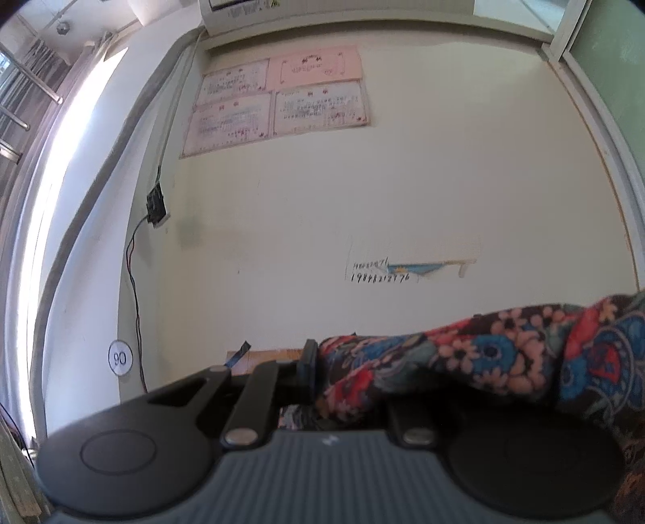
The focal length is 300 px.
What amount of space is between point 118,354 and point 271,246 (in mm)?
403

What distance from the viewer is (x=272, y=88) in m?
0.729

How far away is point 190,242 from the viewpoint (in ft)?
2.178

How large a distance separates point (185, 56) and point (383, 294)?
34.98 inches

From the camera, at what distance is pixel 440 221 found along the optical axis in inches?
24.39

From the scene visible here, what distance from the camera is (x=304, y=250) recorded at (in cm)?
63.5

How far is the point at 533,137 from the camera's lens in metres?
0.636

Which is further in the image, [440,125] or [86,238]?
[440,125]

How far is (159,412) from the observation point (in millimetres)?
62

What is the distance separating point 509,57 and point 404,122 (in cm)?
58.9

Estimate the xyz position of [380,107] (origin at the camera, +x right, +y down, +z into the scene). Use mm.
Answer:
(136, -434, 687)

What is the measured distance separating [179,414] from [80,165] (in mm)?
892

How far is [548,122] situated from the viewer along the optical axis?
2.102 feet

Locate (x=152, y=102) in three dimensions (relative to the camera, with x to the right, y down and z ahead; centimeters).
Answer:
(-46.2, -45.3, 59.6)

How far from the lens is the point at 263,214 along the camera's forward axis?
659 millimetres

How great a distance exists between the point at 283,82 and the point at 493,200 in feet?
2.123

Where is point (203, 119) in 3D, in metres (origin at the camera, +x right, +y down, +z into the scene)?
(-0.359, -0.448, 0.732)

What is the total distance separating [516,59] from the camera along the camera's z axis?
69.7 cm

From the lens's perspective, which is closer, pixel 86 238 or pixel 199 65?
pixel 86 238

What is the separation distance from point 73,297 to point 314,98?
0.790 meters

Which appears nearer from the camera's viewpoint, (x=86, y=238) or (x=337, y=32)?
(x=86, y=238)
